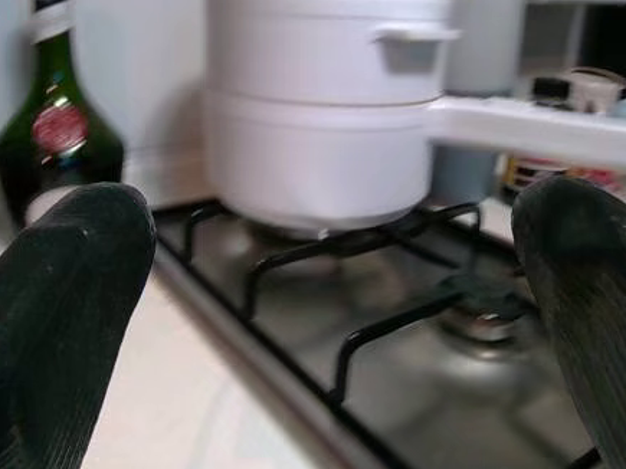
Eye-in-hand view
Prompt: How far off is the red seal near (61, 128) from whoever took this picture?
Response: The depth is 42.9 cm.

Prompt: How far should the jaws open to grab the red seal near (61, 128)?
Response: It's about 3.7 cm across.

